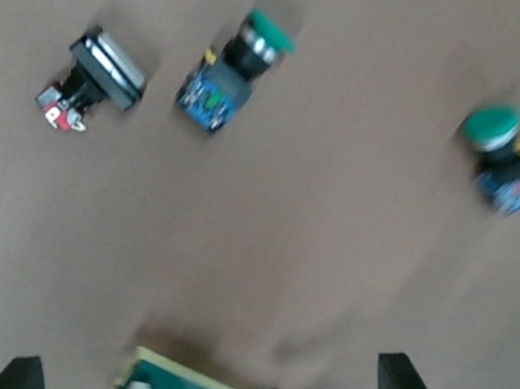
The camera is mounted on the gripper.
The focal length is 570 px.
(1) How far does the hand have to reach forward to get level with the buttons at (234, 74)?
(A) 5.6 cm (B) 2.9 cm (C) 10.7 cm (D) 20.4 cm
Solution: D
